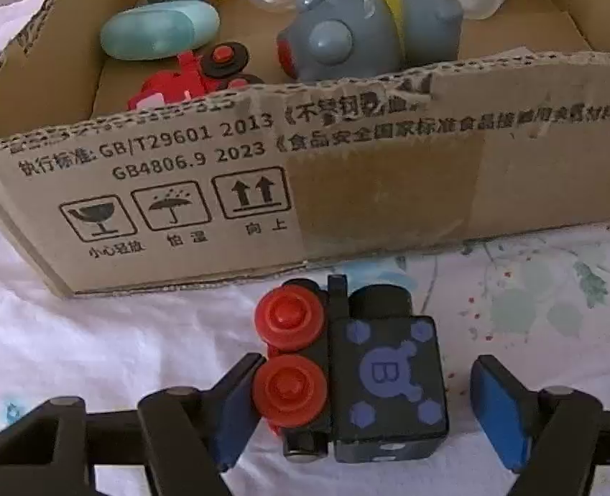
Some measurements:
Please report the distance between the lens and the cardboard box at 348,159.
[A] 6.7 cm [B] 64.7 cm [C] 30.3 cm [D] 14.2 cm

[D]

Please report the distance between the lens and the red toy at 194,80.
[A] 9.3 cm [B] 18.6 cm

[B]

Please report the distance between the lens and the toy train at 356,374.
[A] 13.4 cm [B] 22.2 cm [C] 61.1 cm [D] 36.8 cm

[A]

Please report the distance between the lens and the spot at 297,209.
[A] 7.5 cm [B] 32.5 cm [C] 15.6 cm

[C]

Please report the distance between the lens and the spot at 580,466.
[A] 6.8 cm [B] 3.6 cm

[A]

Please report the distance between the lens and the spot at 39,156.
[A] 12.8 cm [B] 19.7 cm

[A]

